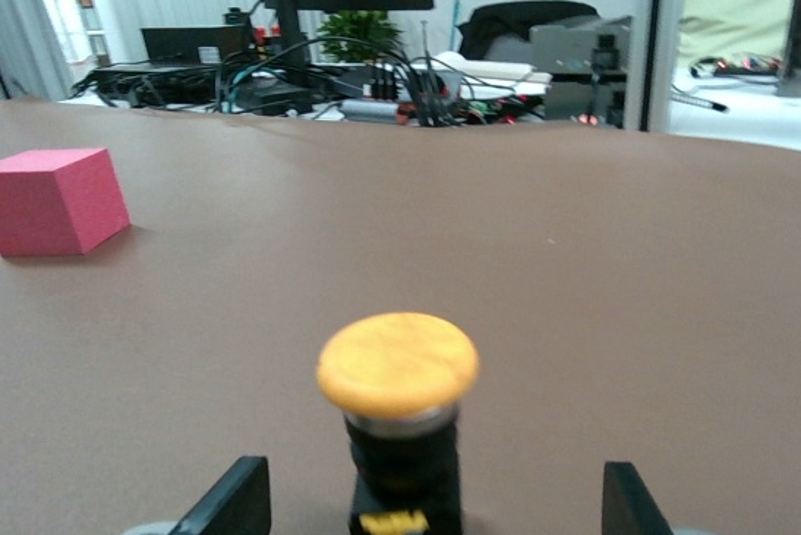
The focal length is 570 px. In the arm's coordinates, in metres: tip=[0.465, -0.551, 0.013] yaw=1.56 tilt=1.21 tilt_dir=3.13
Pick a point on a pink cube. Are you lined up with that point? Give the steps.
Pink cube: at (63, 205)
Where the gripper would land if lowered straight down: (437, 493)
Gap right in the image ≈ -0.254 m
Gap up in the image ≈ 0.232 m
Image right, in the arm's axes = (cos(yaw), sin(yaw)) = (cos(1.56), sin(1.56)) = (0.011, 1.000)
Image up, in the arm's axes = (-sin(yaw), cos(yaw)) = (-1.000, 0.011)
Move = gap right · image right + gap up · image up = -0.254 · (0.011, 1.000) + 0.232 · (-1.000, 0.011) = (-0.235, -0.251) m
New position = tip + move = (0.465, -0.551) + (-0.235, -0.251) = (0.230, -0.802) m
Distance to move = √((-0.235)² + (-0.251)²) = 0.344 m
Lined up (within 0.02 m)? 0.344 ≥ 0.02, so no
